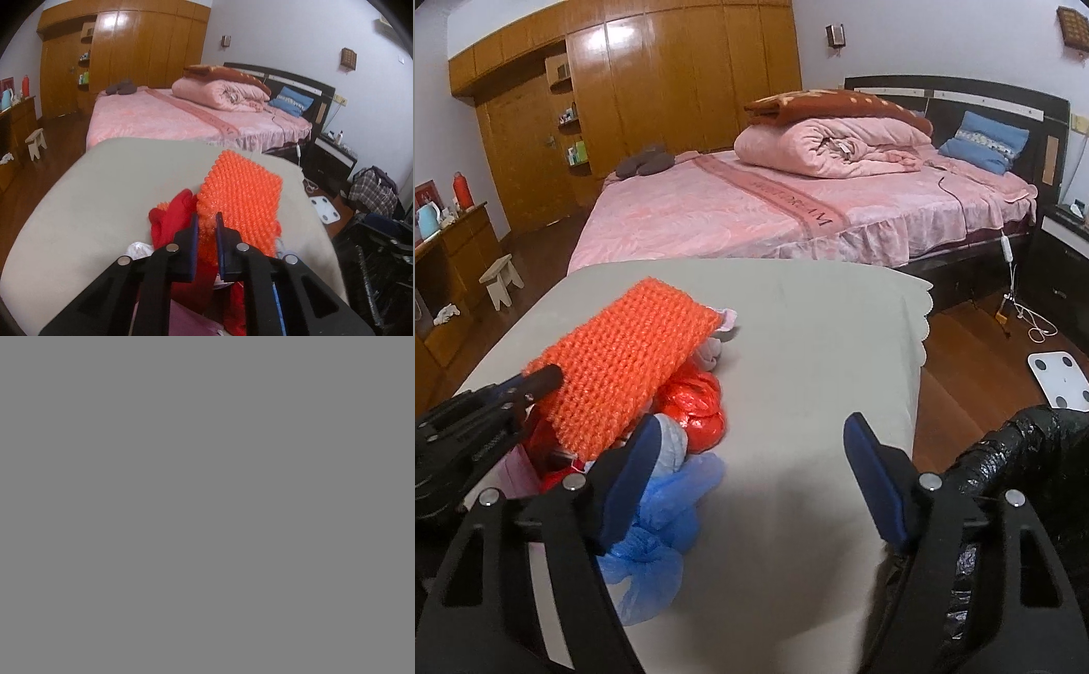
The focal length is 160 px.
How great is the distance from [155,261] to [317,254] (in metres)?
0.26

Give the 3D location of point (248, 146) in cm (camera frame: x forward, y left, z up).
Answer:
(90.3, -24.7, 17.7)

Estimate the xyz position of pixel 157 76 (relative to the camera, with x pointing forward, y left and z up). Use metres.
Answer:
(2.546, 0.967, 1.950)

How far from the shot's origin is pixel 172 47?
2.31 m

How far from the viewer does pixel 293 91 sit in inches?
57.82

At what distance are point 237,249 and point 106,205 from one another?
222 millimetres

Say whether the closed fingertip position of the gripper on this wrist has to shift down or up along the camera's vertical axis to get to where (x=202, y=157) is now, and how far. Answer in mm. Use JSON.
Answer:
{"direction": "up", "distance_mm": 76}

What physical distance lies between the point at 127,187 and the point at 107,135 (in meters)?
0.40

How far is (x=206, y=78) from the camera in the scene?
3.092 ft

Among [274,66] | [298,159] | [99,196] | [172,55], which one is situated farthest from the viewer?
[172,55]

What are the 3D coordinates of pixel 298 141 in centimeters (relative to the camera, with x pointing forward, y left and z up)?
(127.4, -84.8, 32.2)

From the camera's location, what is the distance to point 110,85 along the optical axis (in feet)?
6.96

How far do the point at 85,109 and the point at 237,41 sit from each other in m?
3.03

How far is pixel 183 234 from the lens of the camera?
0.09 meters

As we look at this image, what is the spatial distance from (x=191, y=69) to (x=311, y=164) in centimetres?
140.1

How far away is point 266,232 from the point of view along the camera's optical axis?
12.7 cm

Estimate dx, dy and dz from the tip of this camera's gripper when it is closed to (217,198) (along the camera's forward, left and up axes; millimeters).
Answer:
(16, -10, 14)

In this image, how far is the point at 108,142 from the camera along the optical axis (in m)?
0.36

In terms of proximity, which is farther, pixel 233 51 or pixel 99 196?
pixel 233 51

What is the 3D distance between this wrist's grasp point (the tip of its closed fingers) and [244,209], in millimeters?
38

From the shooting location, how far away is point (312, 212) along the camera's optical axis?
0.28 m

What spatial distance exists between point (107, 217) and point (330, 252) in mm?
378

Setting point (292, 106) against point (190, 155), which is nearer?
point (190, 155)

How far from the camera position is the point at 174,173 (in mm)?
306

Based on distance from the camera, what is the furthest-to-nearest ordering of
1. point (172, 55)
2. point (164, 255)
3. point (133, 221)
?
point (172, 55), point (133, 221), point (164, 255)

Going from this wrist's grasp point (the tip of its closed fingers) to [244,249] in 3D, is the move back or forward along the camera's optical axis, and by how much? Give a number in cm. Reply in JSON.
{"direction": "back", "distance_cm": 5.7}

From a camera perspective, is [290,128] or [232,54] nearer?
[290,128]
